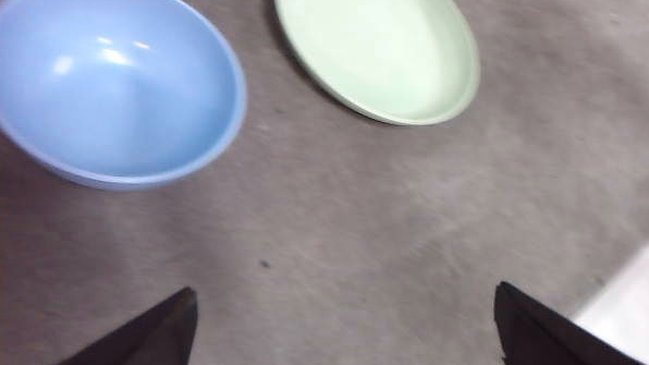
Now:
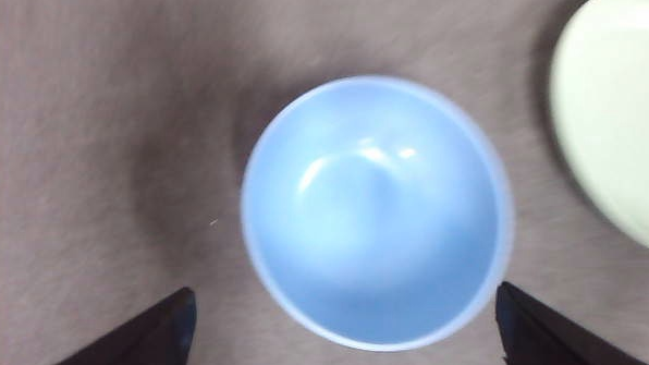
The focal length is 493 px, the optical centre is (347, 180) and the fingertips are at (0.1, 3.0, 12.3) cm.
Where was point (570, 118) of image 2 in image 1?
[294, 27]
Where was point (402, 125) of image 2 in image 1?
[137, 21]
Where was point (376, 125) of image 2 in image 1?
[111, 24]
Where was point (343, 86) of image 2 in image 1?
out of view
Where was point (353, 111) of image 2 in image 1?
[85, 9]
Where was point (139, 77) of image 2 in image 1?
out of view
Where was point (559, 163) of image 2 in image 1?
[301, 73]
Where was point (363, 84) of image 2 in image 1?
out of view
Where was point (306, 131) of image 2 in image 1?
[38, 28]
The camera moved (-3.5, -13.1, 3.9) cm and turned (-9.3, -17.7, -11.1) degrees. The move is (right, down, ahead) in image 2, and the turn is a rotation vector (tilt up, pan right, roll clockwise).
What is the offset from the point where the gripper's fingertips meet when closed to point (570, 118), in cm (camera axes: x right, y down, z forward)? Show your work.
In image 1: (294, 27)
Lens distortion: small
With the camera's turn undone = (294, 27) rotated by (9.3, 17.7, 11.1) degrees = (491, -64)
Shift in y = -64 - 118 = -182 px
Pixels from centre = -64 - 180 = -244 px
Depth = (focal length * move down - pixels from centre * move ahead) / shift = (493 * (-13.1) - (-244) * 3.9) / (-182) = (-6458.3 - (-951.6)) / (-182) = -5506.7 / (-182) = 30.3 cm
Right of the camera: about 13.5 cm
Down from the camera: about -3.8 cm
From the fingertips = (right, down, depth) - fingertips = (13.5, -3.8, 30.3) - (0.1, 3.0, 12.3) = (13.4, -6.8, 18.0) cm
If I closed now, would that point be between the fingertips? no
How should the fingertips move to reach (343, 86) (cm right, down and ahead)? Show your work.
In image 1: out of view, so can't triangulate
Depth: about 25.0 cm
Right of the camera = (x - centre x) * depth / focal length = (343 - 347) * 25.0 / 493 = -0.2 cm
Down from the camera = (y - centre y) * depth / focal length = (86 - 180) * 25.0 / 493 = -4.8 cm
From the fingertips = (right, down, depth) - fingertips = (-0.2, -4.8, 25.0) - (0.1, 3.0, 12.3) = (-0.3, -7.8, 12.7) cm
If I closed now, would that point be between the fingertips? no
